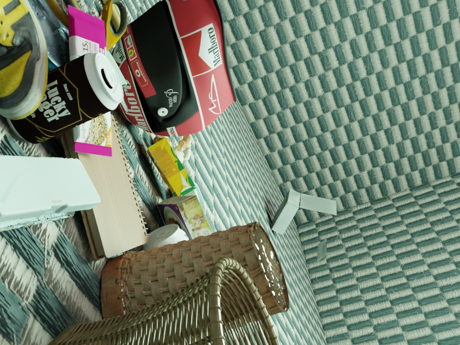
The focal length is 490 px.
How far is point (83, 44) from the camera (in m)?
0.639
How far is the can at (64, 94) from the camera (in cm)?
57.6
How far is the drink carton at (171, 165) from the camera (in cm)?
96.1
